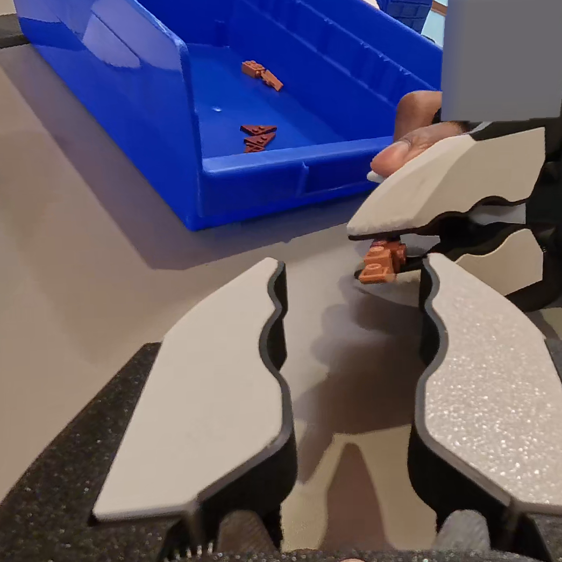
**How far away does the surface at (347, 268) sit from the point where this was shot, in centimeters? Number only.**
26.7

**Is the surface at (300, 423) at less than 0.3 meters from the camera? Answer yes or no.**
yes

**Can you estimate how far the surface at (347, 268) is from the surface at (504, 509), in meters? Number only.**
0.214

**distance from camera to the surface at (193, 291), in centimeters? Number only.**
23.1

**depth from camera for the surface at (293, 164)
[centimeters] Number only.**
24.2

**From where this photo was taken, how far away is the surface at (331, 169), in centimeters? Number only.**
26.4

